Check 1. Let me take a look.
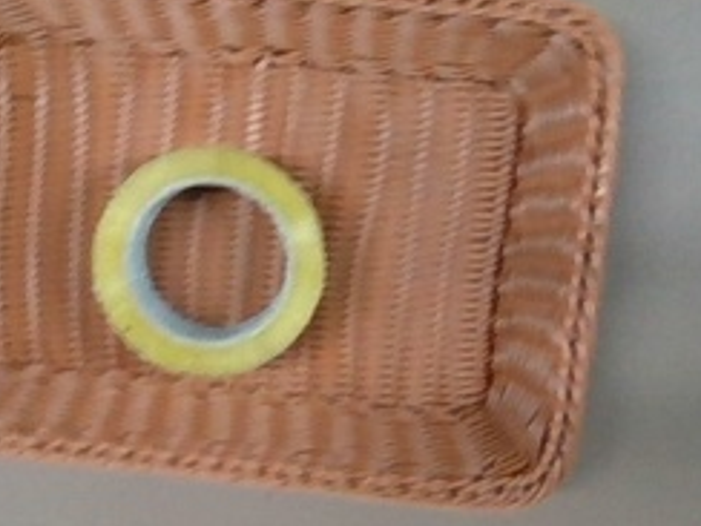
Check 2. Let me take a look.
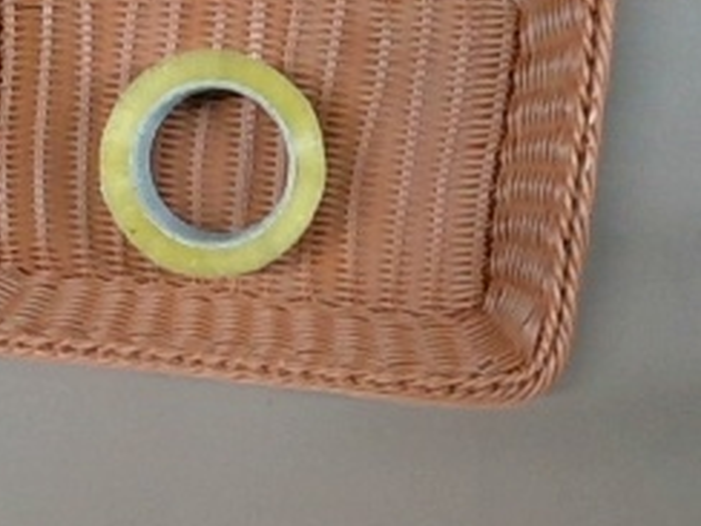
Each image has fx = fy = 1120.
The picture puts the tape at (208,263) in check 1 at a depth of 59.9cm.
